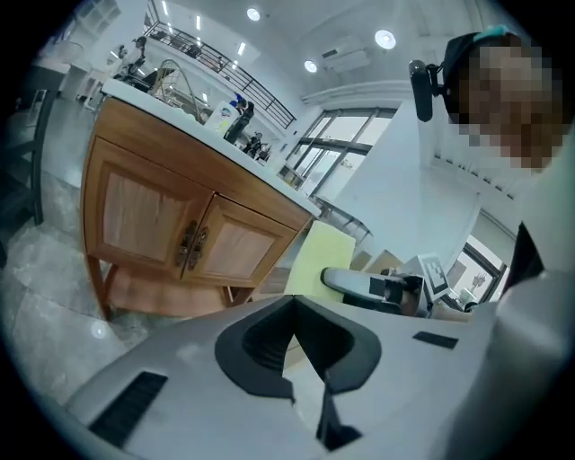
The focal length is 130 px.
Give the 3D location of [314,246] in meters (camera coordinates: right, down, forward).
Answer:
(0.032, 0.023, 0.178)

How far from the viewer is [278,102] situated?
4315 mm

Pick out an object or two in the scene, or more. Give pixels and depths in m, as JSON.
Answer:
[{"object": "yellow cloth", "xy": [316, 261], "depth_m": 0.174}]

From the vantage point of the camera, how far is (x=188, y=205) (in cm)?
24.4

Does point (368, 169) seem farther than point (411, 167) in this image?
Yes

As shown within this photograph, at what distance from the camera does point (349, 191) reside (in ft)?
8.543

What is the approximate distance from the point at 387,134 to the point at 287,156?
359.4 cm

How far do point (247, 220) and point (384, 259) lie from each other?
7.144ft

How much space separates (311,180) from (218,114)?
11.965 feet

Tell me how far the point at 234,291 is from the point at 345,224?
199.0cm

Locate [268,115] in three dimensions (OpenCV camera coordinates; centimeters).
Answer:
(-85.0, -454.0, 446.9)

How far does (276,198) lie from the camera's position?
34.0cm

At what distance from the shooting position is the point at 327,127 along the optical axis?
403.7 cm

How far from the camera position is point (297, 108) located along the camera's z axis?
471.1cm

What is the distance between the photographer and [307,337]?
0.084 metres

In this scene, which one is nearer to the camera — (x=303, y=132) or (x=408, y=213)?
(x=408, y=213)

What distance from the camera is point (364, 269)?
6.408 feet
